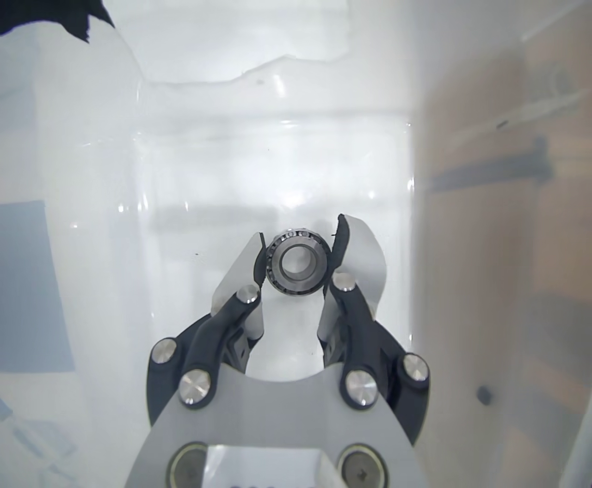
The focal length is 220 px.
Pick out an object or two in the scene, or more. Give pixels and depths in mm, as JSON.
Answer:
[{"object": "small steel roller bearing", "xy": [299, 265], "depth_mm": 119}]

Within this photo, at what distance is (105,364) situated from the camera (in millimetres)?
135

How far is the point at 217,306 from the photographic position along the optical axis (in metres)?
0.08

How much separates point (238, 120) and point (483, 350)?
17.5cm

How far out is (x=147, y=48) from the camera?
12.0 cm

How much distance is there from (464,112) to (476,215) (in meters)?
0.05

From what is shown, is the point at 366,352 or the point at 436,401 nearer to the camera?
the point at 366,352

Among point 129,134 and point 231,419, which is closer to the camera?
point 231,419

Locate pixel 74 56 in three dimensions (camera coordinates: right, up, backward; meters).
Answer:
(-0.130, 0.106, -0.117)

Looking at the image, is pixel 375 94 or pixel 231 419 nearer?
pixel 231 419

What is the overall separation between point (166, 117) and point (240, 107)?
0.04 meters

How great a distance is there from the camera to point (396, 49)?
12.8 centimetres

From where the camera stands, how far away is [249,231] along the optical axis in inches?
5.26

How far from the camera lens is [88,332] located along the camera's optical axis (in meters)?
0.13

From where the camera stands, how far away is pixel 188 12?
120 millimetres

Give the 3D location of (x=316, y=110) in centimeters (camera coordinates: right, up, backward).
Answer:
(1.4, 7.2, -12.8)

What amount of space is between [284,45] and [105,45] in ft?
0.35

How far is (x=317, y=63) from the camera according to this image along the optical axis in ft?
0.42
